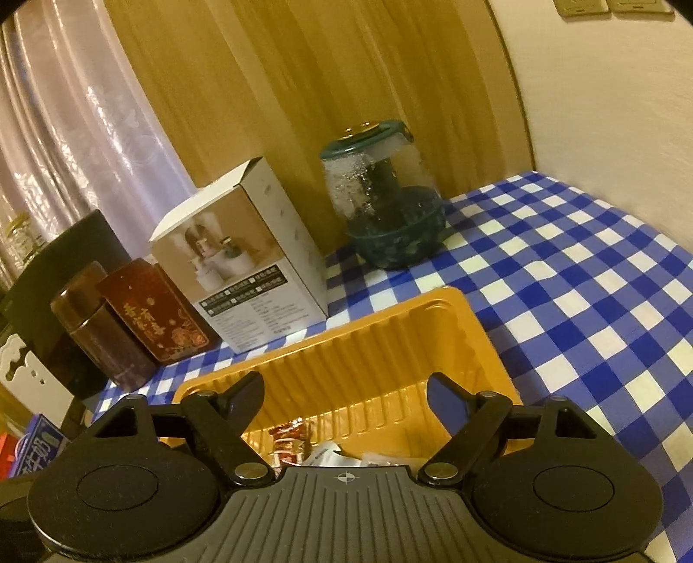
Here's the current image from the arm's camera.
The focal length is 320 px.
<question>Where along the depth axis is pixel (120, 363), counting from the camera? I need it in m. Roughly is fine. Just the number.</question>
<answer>0.40</answer>
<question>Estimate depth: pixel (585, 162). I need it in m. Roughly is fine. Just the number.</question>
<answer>0.33</answer>
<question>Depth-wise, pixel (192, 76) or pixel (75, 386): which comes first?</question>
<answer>pixel (192, 76)</answer>
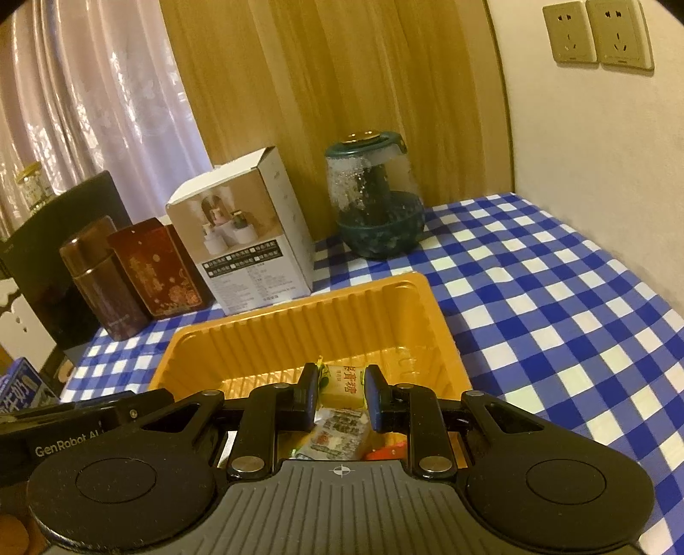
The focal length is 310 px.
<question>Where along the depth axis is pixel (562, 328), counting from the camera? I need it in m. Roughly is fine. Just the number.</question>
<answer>0.27</answer>
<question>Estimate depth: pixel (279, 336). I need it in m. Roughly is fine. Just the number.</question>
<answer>0.31</answer>
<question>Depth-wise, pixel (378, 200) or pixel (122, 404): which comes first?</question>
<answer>pixel (122, 404)</answer>
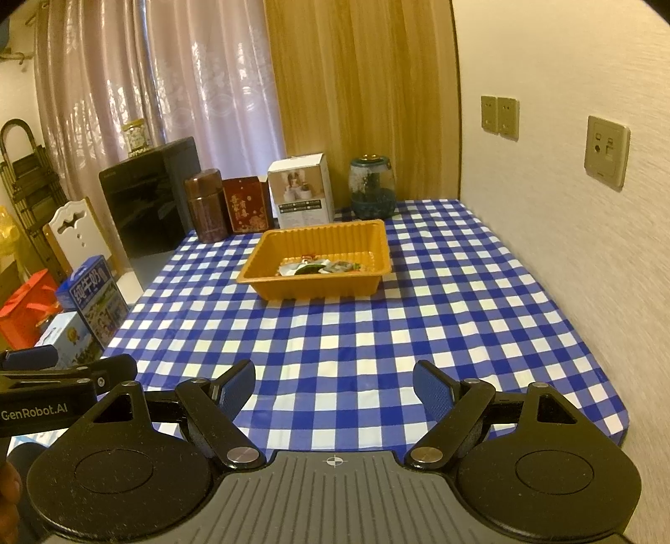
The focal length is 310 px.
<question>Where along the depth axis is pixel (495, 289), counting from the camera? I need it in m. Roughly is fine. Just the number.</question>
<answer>0.53</answer>
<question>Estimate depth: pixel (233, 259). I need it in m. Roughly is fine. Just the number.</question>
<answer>0.75</answer>
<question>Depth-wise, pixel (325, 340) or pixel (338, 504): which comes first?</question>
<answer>pixel (338, 504)</answer>
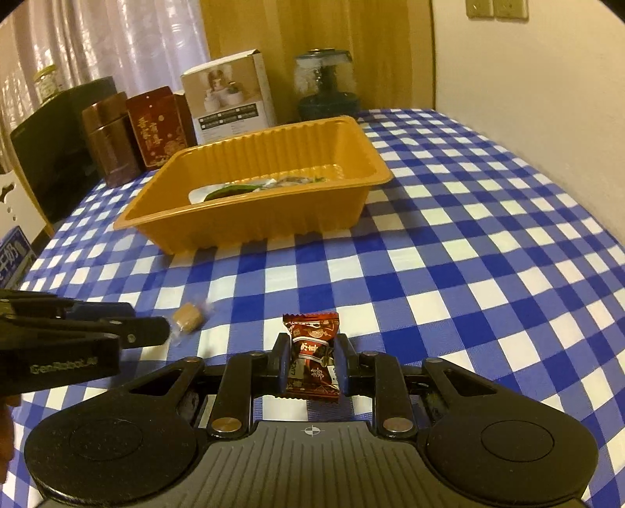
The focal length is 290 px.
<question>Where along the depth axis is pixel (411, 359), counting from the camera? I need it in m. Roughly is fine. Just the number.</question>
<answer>0.18</answer>
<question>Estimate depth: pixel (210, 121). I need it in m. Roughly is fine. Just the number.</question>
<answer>0.46</answer>
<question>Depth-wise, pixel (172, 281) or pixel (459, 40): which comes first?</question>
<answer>pixel (172, 281)</answer>
